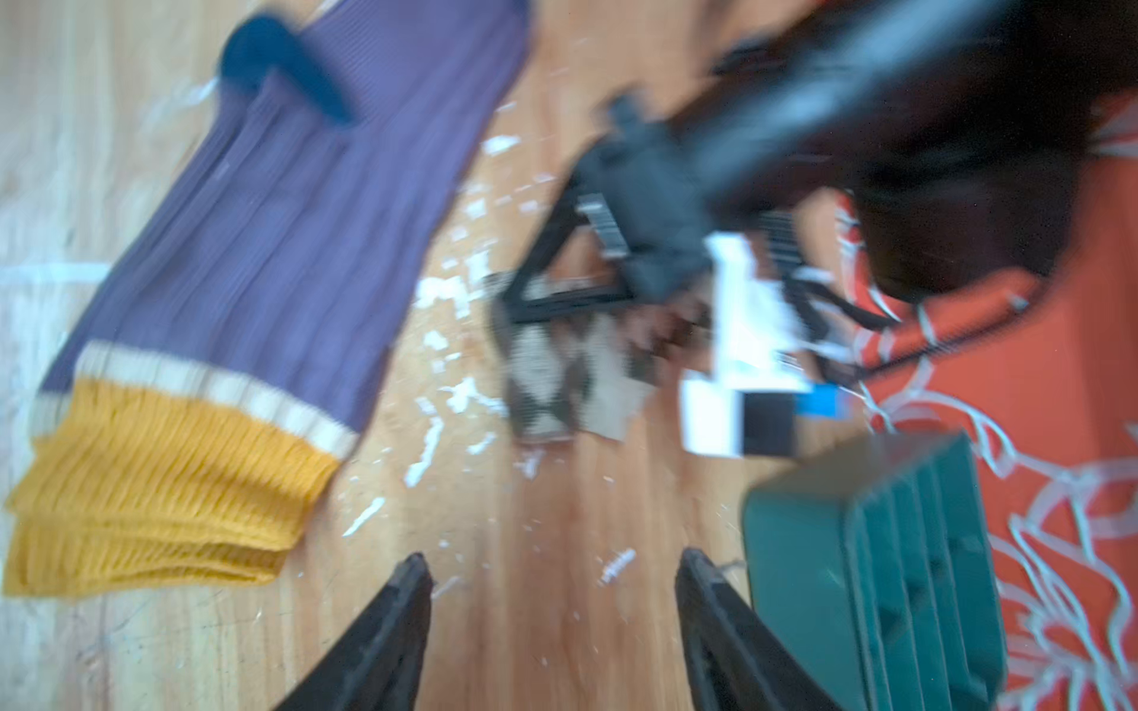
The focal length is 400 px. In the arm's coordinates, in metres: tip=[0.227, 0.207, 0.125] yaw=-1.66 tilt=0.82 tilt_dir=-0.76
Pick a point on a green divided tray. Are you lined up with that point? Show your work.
Green divided tray: pixel (795, 555)
Where the gripper would land, going straight down: (415, 489)
Gap right in the image ≈ 0.256 m
Gap up in the image ≈ -0.063 m
Image right, in the arm's axes = (cos(yaw), sin(yaw)) = (cos(-1.66), sin(-1.66)) = (-0.089, -0.996)
Image up, in the arm's axes = (-sin(yaw), cos(yaw)) = (0.996, -0.089)
Move = gap right × image right + gap up × image up = 0.256 × (-0.089, -0.996) + (-0.063) × (0.996, -0.089) = (-0.086, -0.249) m
New position = tip + move = (0.227, 0.207) + (-0.086, -0.249) = (0.141, -0.042) m
Distance to move = √((-0.086)² + (-0.249)²) = 0.263 m
Lined up (within 0.02 m)? 0.263 ≥ 0.02, so no
